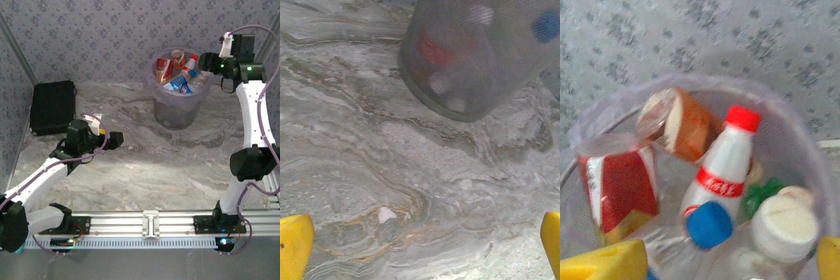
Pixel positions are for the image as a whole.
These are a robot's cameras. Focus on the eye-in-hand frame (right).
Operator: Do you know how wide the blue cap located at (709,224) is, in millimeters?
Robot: around 31mm
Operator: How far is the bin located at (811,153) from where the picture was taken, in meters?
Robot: around 0.186m
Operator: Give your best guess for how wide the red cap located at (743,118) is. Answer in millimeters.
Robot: around 17mm
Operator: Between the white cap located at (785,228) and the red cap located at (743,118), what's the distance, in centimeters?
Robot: around 10.2cm
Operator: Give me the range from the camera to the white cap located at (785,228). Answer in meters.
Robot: around 0.156m
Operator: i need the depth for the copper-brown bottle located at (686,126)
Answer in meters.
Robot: around 0.228m
